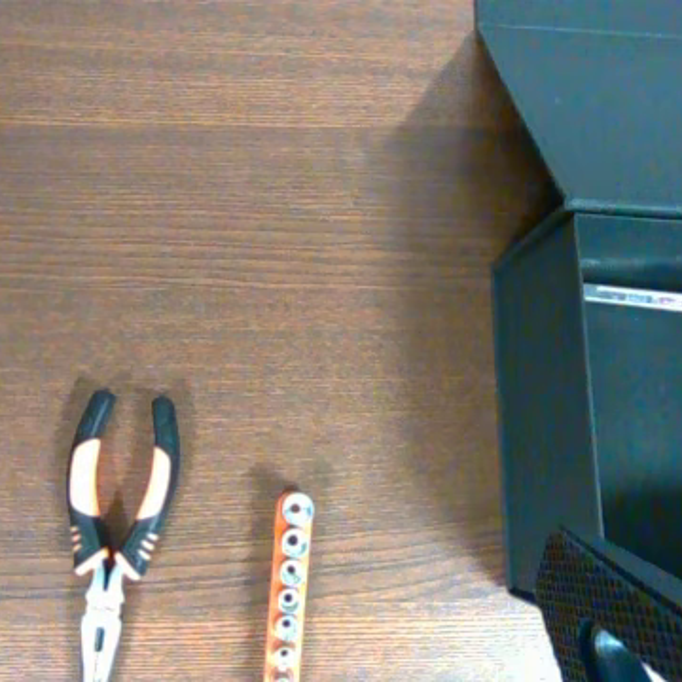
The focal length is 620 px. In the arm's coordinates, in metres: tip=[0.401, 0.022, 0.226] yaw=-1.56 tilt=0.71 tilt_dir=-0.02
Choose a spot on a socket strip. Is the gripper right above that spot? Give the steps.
Socket strip: pixel (296, 508)
Where the gripper would land: (238, 516)
Gap right in the picture ~ 0.029 m
Gap up in the picture ~ 0.005 m
Picture right, in the arm's axes = (cos(yaw), sin(yaw)) = (cos(-1.56), sin(-1.56)) = (0.011, -1.000)
Picture up, in the arm's axes = (-sin(yaw), cos(yaw)) = (1.000, 0.011)
Move = gap right * picture right + gap up * picture up = 0.029 * (0.011, -1.000) + 0.005 * (1.000, 0.011) = (0.005, -0.029) m
Target = tip + move = (0.401, 0.022) + (0.005, -0.029) = (0.406, -0.007) m
Length of the move = sqrt(0.005**2 + (-0.029)**2) = 0.029 m
Lined up (within 0.02 m)? 0.029 >= 0.02, so no
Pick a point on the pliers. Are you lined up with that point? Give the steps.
Pliers: pixel (114, 565)
Where the gripper would land: (238, 516)
Gap right in the picture ~ -0.061 m
Gap up in the picture ~ -0.023 m
Picture right, in the arm's axes = (cos(yaw), sin(yaw)) = (cos(-1.56), sin(-1.56)) = (0.011, -1.000)
Picture up, in the arm's axes = (-sin(yaw), cos(yaw)) = (1.000, 0.011)
Move = gap right * picture right + gap up * picture up = -0.061 * (0.011, -1.000) + (-0.023) * (1.000, 0.011) = (-0.024, 0.061) m
Target = tip + move = (0.401, 0.022) + (-0.024, 0.061) = (0.377, 0.083) m
Length of the move = sqrt((-0.024)**2 + 0.061**2) = 0.066 m
Lined up (within 0.02 m)? 0.066 >= 0.02, so no
